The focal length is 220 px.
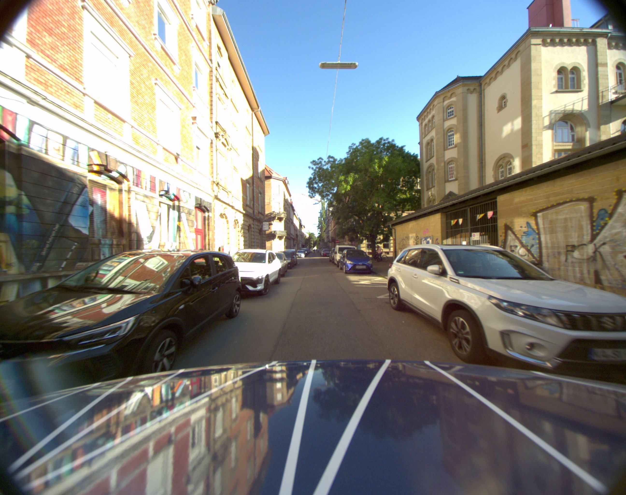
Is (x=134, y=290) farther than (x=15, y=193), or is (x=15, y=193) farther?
(x=15, y=193)

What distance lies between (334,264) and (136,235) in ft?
53.9

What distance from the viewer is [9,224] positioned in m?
4.33

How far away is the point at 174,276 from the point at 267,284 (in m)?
4.67

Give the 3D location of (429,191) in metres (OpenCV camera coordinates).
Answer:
(10.98, -5.58, 21.04)

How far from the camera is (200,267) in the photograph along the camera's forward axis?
390 cm

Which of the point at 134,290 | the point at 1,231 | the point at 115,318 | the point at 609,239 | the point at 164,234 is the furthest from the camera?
the point at 164,234

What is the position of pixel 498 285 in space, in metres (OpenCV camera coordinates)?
(2.74, 0.53, 3.27)

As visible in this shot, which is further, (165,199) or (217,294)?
(165,199)

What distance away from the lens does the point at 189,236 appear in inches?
408

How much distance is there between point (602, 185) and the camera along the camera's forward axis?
4.92m

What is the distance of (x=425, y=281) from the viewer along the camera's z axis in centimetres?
389

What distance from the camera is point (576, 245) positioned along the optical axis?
546cm

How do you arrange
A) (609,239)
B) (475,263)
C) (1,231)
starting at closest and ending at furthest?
(475,263)
(1,231)
(609,239)

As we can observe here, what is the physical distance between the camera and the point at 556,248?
19.4 feet

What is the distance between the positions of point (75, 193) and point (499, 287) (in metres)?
9.07

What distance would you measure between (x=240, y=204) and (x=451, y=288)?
1672cm

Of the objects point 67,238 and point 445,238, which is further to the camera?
point 445,238

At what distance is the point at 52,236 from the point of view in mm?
4914

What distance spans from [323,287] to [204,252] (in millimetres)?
7193

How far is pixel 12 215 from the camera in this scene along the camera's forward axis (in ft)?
14.3

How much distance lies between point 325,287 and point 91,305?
7669 millimetres

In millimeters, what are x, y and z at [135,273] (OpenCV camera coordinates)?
(-2609, 350, 3214)
